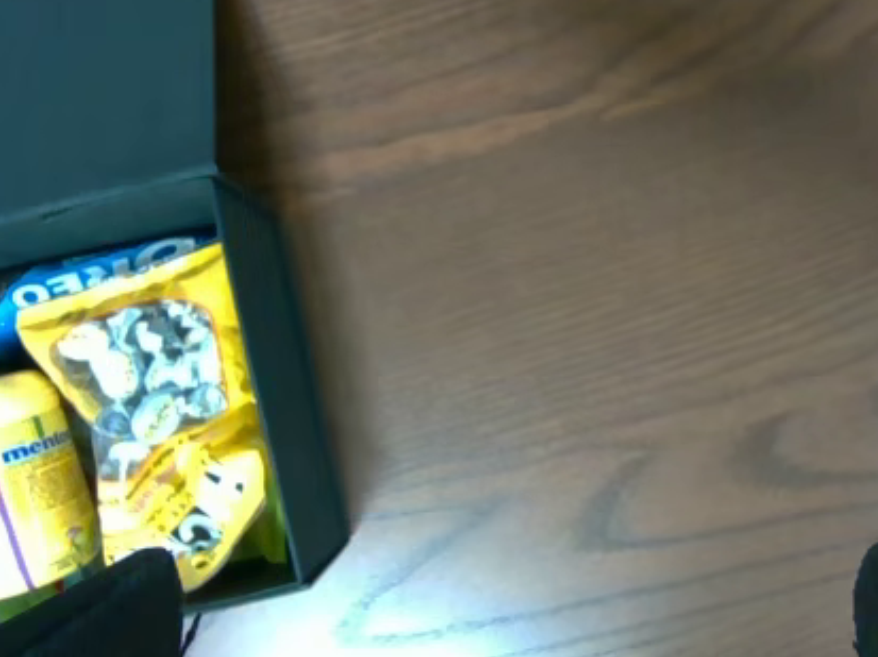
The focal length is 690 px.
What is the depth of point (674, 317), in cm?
37.3
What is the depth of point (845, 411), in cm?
37.2
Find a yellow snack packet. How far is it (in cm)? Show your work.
Location: (134, 341)
Edge pixels: (116, 279), (216, 569)
Size in the image = sqrt((216 - 116)^2 + (569 - 279)^2) = 307 px
Physical size ≈ 13.9 cm
Distance = focal length * physical size / size in the image = 690 * 13.9 / 307 = 31.2 cm
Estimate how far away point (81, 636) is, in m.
0.076
